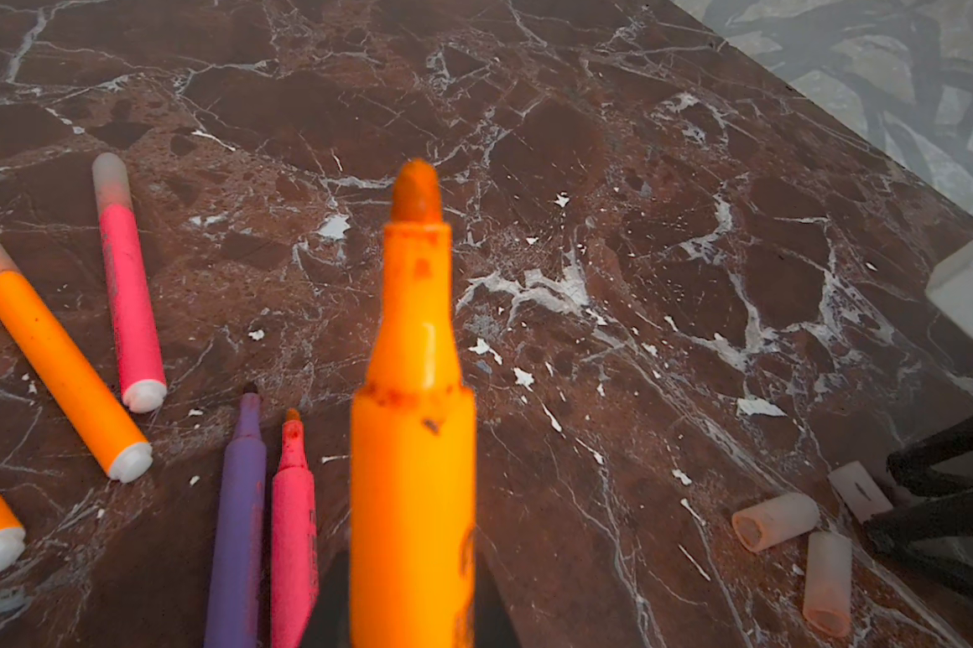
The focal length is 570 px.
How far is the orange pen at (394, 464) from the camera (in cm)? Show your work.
Actual span ≈ 1.4 cm
Endpoints: (351, 464), (475, 464)
Span in the image = 475 − 351 = 124 px
Distance = focal length × actual span / span in the image = 570 × 1.4 / 124 = 6.4 cm
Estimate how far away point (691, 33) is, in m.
0.631
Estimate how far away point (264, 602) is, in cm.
18.9
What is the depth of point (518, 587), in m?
0.211
